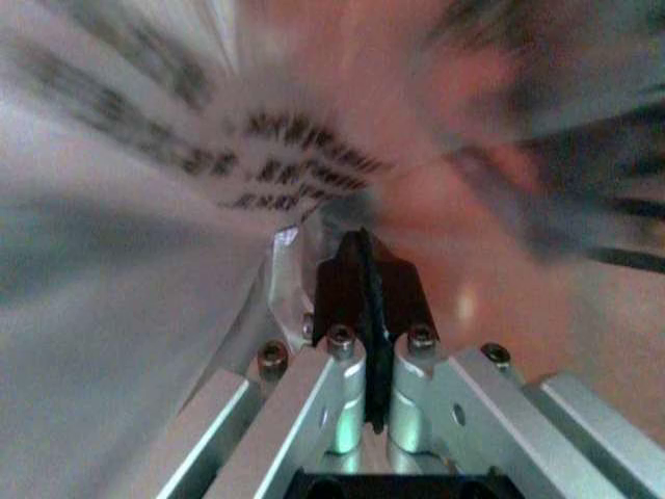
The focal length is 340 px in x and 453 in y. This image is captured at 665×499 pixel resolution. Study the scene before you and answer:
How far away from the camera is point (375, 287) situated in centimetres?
11.0

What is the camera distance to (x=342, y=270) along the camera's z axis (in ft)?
0.394
